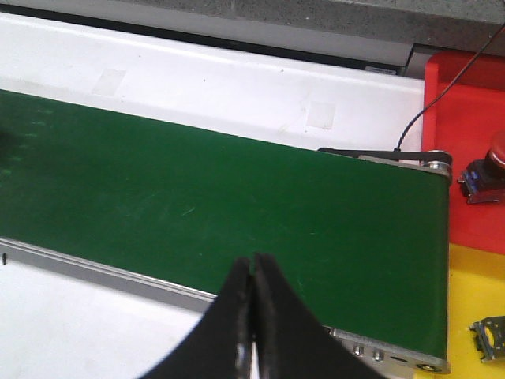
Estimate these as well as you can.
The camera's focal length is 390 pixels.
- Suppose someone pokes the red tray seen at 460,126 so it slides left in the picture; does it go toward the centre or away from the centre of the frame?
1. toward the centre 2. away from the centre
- 1
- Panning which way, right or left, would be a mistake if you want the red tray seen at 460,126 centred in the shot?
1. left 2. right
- 1
